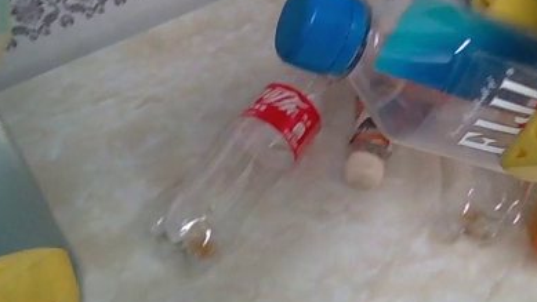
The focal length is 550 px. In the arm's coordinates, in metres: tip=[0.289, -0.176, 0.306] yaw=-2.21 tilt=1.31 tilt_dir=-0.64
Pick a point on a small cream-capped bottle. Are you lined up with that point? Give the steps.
Small cream-capped bottle: at (362, 153)
Spot straight below the gripper: below the image
Offset right in the image ~ 0.016 m
Offset up in the image ~ 0.255 m
Image right, in the arm's axes = (cos(yaw), sin(yaw)) = (cos(-2.21), sin(-2.21)) = (-0.597, -0.803)
Image up, in the arm's axes = (-sin(yaw), cos(yaw)) = (0.803, -0.597)
Move = offset right * image right + offset up * image up = 0.016 * (-0.597, -0.803) + 0.255 * (0.803, -0.597) = (0.195, -0.165) m
New position = tip + move = (0.289, -0.176) + (0.195, -0.165) = (0.484, -0.341) m
Length of the move = sqrt(0.195**2 + (-0.165)**2) = 0.255 m
Lined up (within 0.02 m)? 0.255 >= 0.02, so no
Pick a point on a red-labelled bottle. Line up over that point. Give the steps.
Red-labelled bottle: at (245, 163)
Spot straight below the gripper: below the image
Offset right in the image ~ -0.076 m
Offset up in the image ~ 0.230 m
Image right, in the arm's axes = (cos(yaw), sin(yaw)) = (cos(-2.21), sin(-2.21)) = (-0.597, -0.803)
Image up, in the arm's axes = (-sin(yaw), cos(yaw)) = (0.803, -0.597)
Move = offset right * image right + offset up * image up = -0.076 * (-0.597, -0.803) + 0.230 * (0.803, -0.597) = (0.230, -0.076) m
New position = tip + move = (0.289, -0.176) + (0.230, -0.076) = (0.519, -0.252) m
Length of the move = sqrt(0.230**2 + (-0.076)**2) = 0.242 m
Lined up to begin with (within 0.02 m)? 0.242 >= 0.02, so no
